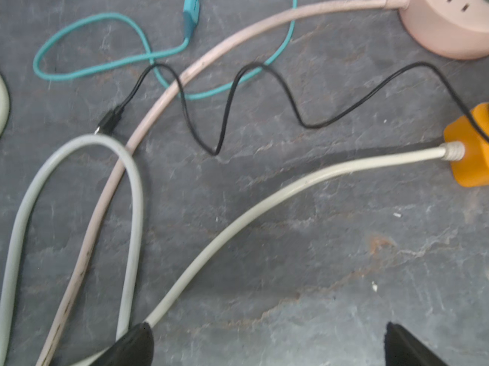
- left or right for the orange rectangular power strip
= right
- Up or down, in the image from the gripper's camera, to point the fingers at the orange rectangular power strip?
= up
- How far must I push the gripper forward so the fingertips line up with the orange rectangular power strip in inches?
= 3.6
